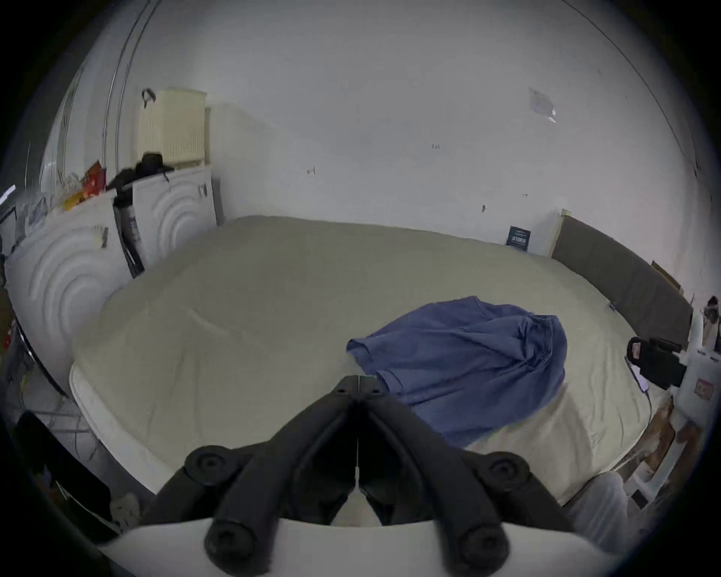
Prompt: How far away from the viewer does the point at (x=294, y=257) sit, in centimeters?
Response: 65.5 centimeters.

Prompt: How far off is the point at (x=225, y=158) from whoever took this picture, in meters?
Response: 0.968 meters.

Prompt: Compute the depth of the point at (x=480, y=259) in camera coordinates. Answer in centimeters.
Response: 79.9 centimeters.

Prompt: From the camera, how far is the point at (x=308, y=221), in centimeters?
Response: 106.5 centimeters.

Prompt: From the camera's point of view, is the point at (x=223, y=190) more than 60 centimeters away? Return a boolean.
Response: True

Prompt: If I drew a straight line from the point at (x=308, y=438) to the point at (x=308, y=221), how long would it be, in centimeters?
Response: 111.7 centimeters.

